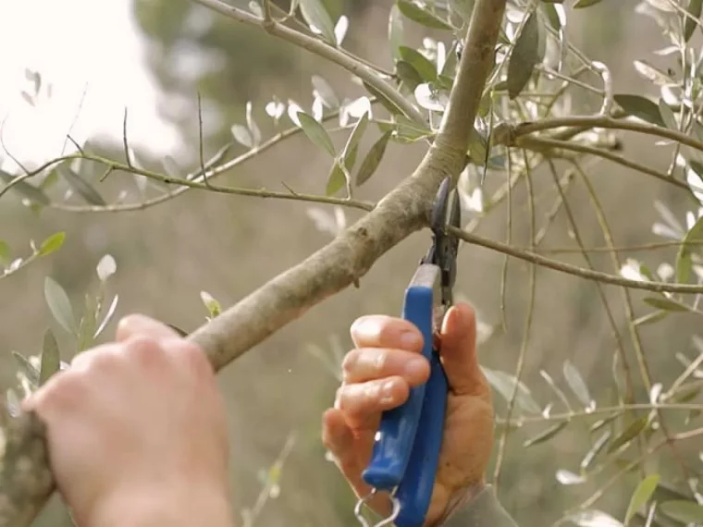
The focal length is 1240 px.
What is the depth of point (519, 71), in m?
0.709
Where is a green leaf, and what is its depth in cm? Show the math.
Position in the image: (524, 56)
Opposite edges: (512, 98), (536, 12)
Span in pixels = √((536 − 512)² + (98 − 12)²) = 89 px
Real span ≈ 5.1 cm
Depth = focal length × real span / span in pixels = 1240 × 5.1 / 89 = 71.1 cm
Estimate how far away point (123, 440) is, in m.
0.548
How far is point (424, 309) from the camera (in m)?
0.666
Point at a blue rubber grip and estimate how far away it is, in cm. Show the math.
Position in the image: (408, 411)
Opposite edges: (384, 489), (428, 288)
Span in pixels = √((428 − 384)² + (489 − 288)²) = 206 px
Real span ≈ 10.6 cm
Depth = focal length × real span / span in pixels = 1240 × 10.6 / 206 = 63.8 cm
